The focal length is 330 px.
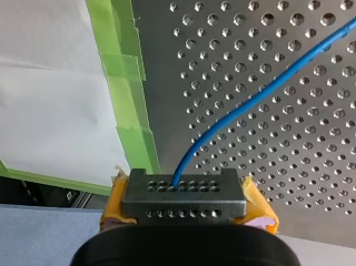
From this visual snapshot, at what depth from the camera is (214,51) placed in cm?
27.7

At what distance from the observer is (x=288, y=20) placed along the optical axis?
242 mm

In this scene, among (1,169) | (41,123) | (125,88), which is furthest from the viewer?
(1,169)

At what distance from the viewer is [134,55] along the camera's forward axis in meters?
0.304

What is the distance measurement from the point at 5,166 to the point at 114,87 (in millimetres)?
304

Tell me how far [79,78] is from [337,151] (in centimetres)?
26.1

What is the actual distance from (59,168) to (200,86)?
0.912 feet

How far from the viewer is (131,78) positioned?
0.324m

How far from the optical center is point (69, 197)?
100.2cm

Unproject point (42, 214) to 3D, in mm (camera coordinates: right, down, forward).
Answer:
(-203, 123, 502)

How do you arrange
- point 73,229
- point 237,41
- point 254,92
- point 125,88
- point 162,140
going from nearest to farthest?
point 237,41 → point 254,92 → point 125,88 → point 162,140 → point 73,229

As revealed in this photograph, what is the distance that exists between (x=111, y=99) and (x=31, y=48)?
0.095 metres

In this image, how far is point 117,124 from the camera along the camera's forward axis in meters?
0.377

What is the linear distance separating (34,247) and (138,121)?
31.5cm

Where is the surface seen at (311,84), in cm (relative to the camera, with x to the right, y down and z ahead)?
(10.6, -3.9, 27.0)

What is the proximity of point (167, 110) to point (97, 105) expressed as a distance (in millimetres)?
83

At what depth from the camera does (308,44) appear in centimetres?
25.0

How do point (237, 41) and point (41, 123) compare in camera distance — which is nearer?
point (237, 41)

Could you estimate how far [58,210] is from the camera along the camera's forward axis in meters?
0.497

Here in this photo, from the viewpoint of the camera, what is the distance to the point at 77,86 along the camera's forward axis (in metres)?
0.358

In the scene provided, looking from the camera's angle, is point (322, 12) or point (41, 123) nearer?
point (322, 12)

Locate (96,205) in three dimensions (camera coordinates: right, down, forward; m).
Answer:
(-0.256, 0.229, 1.044)

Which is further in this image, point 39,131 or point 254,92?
point 39,131
